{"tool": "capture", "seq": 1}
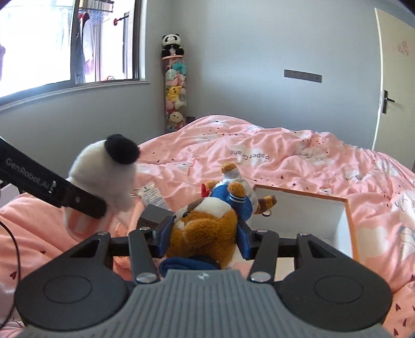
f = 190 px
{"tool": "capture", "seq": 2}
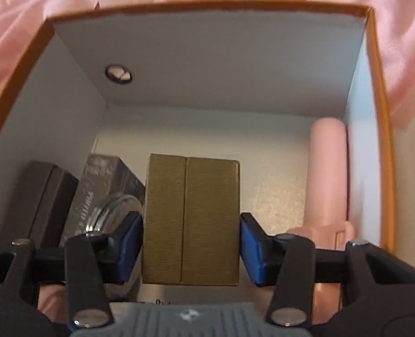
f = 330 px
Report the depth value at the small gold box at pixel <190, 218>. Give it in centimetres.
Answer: 12.9 centimeters
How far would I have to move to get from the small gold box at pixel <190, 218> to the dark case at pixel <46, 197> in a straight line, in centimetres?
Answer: 11.3 centimeters
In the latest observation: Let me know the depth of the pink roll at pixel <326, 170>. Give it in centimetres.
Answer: 21.7 centimeters
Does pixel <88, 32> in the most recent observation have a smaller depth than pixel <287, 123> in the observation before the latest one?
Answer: Yep
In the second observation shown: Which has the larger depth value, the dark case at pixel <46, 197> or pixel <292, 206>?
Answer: Pixel <292, 206>
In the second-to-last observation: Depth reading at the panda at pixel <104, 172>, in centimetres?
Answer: 16.0 centimeters
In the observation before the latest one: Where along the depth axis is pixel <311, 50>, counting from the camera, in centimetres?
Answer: 158.1 centimeters
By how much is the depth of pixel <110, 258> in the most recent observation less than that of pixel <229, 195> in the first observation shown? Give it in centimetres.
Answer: 5.2 centimeters
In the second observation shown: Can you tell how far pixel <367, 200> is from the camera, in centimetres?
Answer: 16.4 centimeters
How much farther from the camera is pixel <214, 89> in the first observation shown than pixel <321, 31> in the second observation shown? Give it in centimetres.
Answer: 203.3 centimeters
